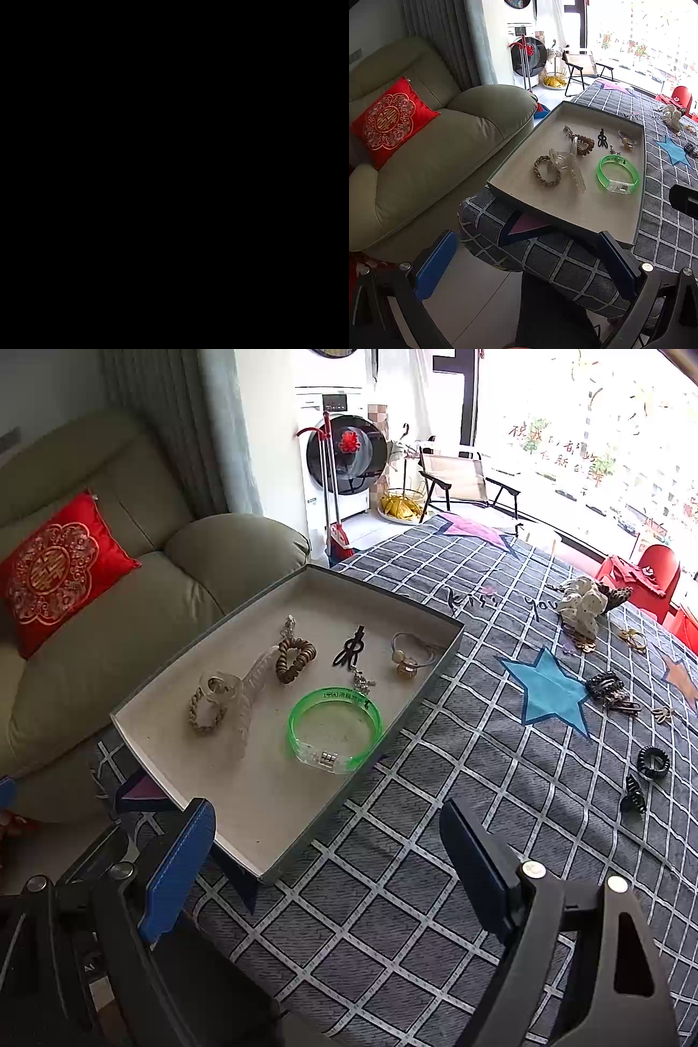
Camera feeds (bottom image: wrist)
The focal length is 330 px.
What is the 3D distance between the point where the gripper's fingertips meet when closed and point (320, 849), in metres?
0.111

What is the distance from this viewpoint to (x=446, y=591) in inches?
16.10

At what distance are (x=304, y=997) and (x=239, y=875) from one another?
100 mm

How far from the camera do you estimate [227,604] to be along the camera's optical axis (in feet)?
1.898

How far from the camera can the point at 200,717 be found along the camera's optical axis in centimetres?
28.2

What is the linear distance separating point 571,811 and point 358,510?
2123 millimetres

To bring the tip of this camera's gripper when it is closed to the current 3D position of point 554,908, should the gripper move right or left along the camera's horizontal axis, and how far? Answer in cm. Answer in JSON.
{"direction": "right", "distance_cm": 5.7}

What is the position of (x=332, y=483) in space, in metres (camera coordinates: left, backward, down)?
(0.056, -1.166, -0.889)

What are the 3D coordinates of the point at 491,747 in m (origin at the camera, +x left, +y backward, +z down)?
(-0.126, -0.268, 0.042)

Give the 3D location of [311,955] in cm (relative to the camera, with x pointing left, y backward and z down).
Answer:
(2.1, -16.7, 16.8)

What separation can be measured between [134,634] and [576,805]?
0.698m

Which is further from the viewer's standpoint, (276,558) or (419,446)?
(419,446)

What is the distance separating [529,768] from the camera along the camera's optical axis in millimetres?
255

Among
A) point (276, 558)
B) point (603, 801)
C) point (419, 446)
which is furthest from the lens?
point (419, 446)

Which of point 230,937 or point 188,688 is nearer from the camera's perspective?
point 230,937

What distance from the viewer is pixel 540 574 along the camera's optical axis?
0.476 meters

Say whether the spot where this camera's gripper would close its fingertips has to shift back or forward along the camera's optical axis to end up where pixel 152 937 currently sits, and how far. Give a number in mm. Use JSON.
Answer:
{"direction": "back", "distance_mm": 75}

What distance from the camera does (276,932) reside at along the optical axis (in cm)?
17.6

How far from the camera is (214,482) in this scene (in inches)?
31.42

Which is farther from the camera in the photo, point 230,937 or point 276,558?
point 276,558

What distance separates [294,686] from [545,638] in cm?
31.6

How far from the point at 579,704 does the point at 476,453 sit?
6.053 ft

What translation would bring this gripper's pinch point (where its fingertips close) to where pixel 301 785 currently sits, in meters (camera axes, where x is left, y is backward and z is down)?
(0.028, -0.119, 0.023)

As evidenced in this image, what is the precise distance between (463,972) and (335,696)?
247 millimetres

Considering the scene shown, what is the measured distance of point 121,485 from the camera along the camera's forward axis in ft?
2.263

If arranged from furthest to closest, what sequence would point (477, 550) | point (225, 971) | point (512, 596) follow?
point (477, 550) > point (512, 596) > point (225, 971)

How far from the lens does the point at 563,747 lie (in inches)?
10.51
